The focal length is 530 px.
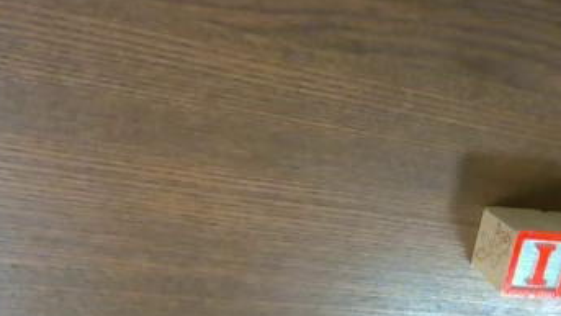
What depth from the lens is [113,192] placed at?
212 mm

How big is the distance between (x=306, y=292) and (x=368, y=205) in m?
0.05

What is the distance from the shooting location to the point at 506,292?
20.6 centimetres

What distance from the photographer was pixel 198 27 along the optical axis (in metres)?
0.20

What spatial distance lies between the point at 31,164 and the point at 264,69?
91mm

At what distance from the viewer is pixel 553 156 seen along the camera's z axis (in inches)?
8.83

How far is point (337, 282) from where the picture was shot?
22.9 cm

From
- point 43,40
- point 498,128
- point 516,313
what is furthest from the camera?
point 516,313

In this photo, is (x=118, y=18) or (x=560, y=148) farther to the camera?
(x=560, y=148)

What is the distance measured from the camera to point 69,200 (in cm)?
21.2

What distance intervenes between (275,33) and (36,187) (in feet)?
0.34

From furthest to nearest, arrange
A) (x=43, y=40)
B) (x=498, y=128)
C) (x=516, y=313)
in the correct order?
1. (x=516, y=313)
2. (x=498, y=128)
3. (x=43, y=40)

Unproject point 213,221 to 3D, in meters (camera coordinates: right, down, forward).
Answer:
(-0.026, 0.026, 0.218)

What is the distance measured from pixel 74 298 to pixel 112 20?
109 mm

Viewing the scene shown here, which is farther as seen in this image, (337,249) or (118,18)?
(337,249)

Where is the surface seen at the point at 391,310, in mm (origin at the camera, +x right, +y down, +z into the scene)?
(51, 70, 235)

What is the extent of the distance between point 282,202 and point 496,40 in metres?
0.11

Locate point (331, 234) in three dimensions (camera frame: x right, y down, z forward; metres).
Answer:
(0.022, 0.033, 0.224)

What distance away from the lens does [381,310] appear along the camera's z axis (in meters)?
0.23

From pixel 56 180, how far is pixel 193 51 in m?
0.07

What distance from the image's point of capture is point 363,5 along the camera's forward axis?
8.02 inches

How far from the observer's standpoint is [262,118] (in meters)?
0.21
